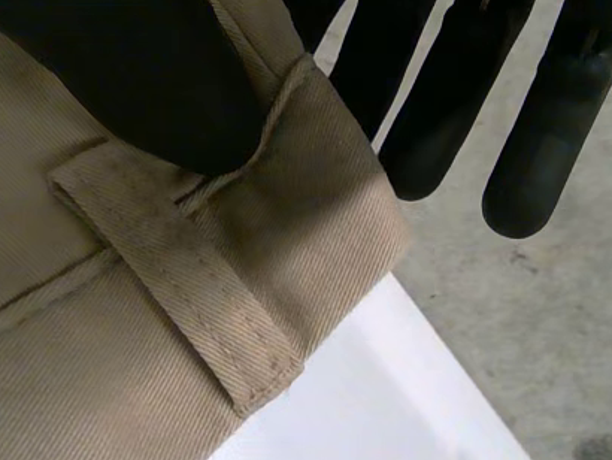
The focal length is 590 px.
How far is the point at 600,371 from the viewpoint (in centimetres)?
54.4

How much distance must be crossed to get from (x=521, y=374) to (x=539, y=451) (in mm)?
85

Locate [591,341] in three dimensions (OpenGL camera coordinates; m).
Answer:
(0.268, -0.104, -0.539)

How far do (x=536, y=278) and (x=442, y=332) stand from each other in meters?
0.103

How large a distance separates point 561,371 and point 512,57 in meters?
0.297

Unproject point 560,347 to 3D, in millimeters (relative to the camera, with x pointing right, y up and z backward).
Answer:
(242, -111, -548)

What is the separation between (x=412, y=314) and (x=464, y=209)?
0.108 m

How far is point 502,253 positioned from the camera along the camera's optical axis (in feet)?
1.777

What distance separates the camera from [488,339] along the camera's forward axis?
563mm

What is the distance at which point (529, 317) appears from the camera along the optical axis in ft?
1.801

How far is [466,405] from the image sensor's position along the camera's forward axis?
50.6 cm

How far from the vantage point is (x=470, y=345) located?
56.9cm

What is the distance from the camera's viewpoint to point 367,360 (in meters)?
0.385

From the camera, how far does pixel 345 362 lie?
35.4cm

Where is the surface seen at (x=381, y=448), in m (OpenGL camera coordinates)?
(0.042, -0.120, -0.323)

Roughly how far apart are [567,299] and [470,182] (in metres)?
0.142

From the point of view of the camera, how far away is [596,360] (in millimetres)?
543
